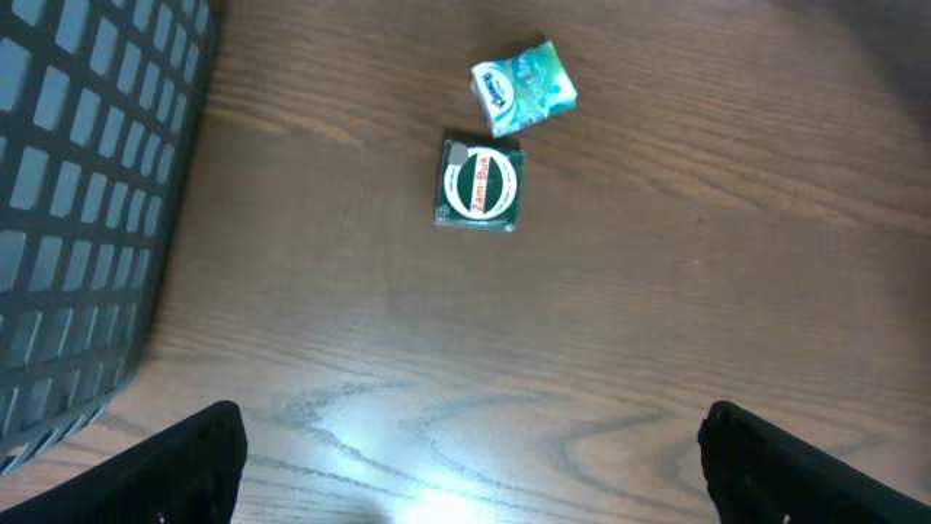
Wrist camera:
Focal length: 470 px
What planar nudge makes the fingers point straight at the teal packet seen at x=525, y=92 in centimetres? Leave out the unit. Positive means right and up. [4.3, 3.1]
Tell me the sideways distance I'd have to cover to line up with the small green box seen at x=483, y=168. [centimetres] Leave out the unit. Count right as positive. 1.1
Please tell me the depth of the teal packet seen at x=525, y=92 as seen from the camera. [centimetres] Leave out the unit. 35.9
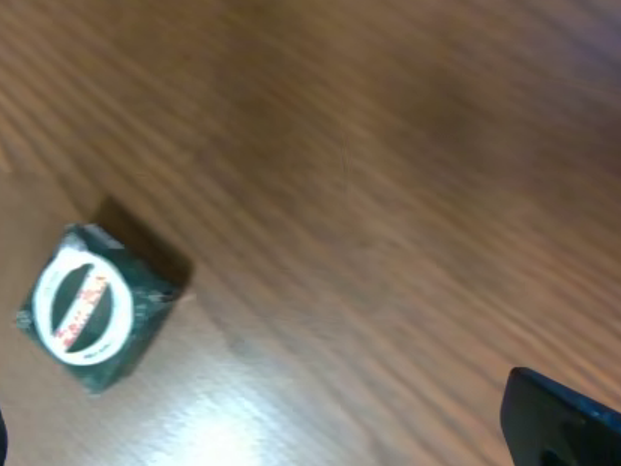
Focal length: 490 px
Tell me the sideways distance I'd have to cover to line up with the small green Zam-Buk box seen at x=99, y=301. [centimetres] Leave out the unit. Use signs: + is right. -6.9
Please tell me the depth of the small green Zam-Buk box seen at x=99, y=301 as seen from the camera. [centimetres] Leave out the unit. 23.5
